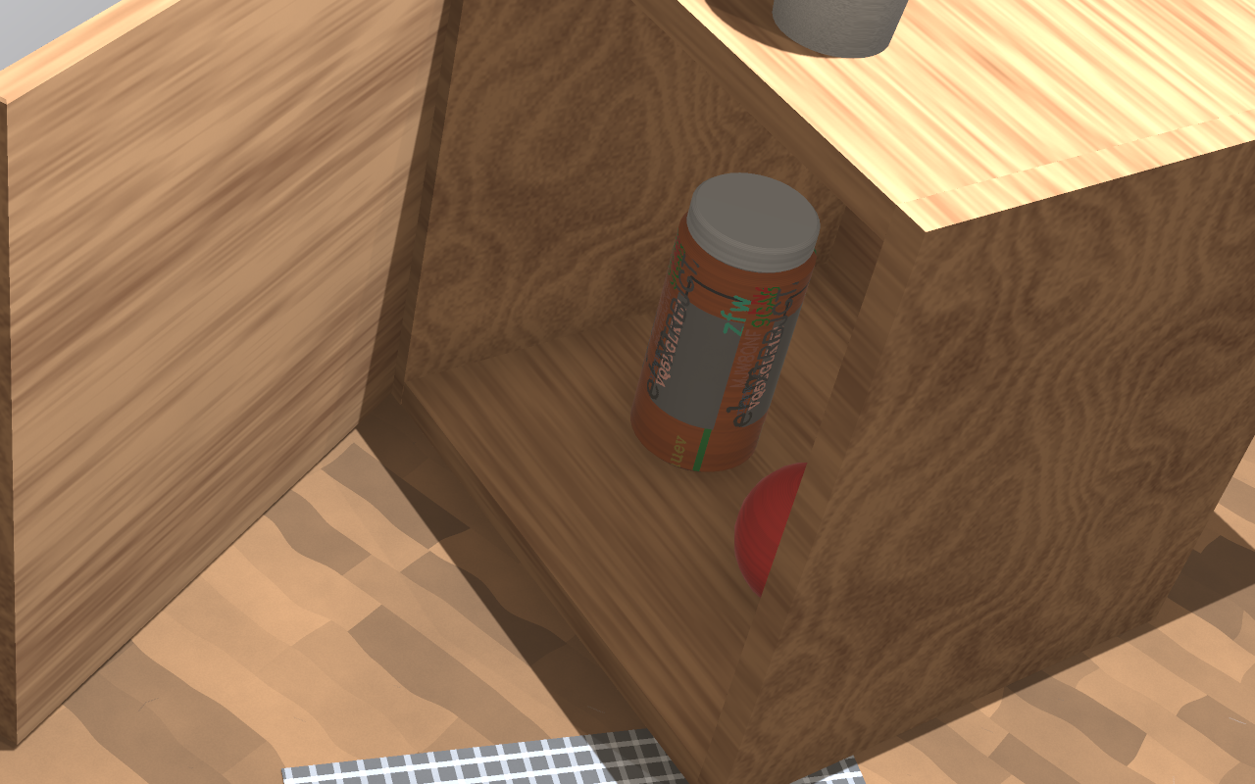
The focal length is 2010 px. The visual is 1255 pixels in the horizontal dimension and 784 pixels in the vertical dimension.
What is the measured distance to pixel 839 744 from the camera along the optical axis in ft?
3.05

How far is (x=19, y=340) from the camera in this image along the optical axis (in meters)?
0.71

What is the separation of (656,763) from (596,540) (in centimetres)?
12.7

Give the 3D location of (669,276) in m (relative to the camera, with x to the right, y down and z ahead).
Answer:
(0.021, -0.057, 0.992)

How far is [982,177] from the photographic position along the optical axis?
0.72m

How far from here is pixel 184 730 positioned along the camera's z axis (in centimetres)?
88.5

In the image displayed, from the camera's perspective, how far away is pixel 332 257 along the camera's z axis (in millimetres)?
922

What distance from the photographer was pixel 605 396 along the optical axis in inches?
42.45

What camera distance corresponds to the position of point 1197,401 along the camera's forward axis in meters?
0.90

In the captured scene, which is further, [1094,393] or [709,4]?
[1094,393]

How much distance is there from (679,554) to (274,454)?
0.21 metres

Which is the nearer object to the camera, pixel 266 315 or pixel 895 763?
pixel 266 315

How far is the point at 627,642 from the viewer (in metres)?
0.95

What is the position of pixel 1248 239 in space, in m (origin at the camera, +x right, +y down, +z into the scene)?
(0.256, -0.063, 0.827)

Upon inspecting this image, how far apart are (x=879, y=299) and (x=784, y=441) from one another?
369mm

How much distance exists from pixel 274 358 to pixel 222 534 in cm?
9.7

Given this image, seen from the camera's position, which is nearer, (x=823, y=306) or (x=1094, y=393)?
(x=1094, y=393)
